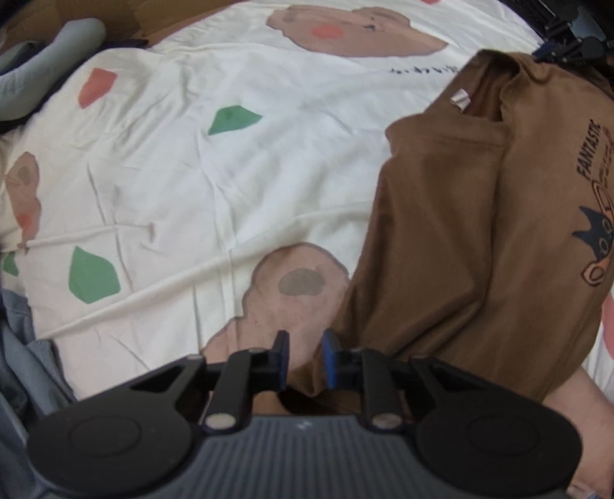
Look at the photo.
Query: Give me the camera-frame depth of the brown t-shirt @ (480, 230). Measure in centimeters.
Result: about 15.3 cm
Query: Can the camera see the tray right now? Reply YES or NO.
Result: NO
